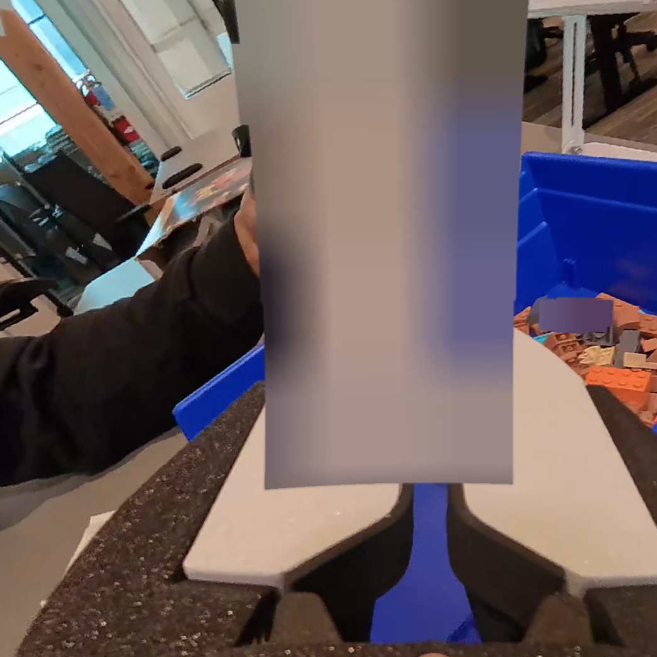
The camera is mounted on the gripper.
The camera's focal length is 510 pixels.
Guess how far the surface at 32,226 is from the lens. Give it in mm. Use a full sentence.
The distance from the camera to the surface at 32,226 is 5390 mm.
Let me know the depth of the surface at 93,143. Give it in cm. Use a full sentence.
The distance from the camera to the surface at 93,143 is 318.2 cm.
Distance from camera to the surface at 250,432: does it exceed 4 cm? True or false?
True.
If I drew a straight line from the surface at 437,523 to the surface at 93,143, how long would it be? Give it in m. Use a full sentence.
A straight line from the surface at 437,523 to the surface at 93,143 would be 3.375 m long.
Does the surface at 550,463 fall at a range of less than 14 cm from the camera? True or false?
True.
